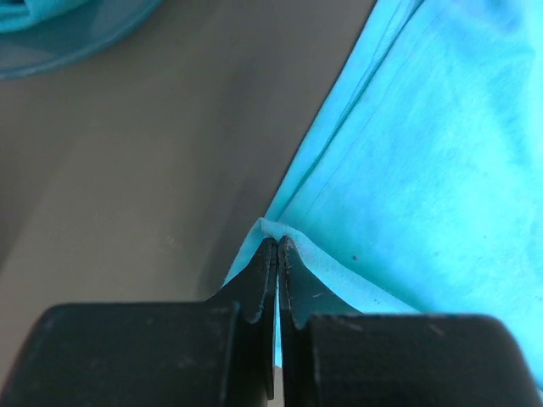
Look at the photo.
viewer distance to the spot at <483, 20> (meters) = 0.18
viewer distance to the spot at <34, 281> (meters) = 0.17
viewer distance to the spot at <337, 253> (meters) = 0.19
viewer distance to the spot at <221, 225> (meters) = 0.18
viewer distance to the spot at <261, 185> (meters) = 0.18
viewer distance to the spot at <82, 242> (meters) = 0.17
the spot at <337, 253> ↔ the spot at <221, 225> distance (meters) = 0.07
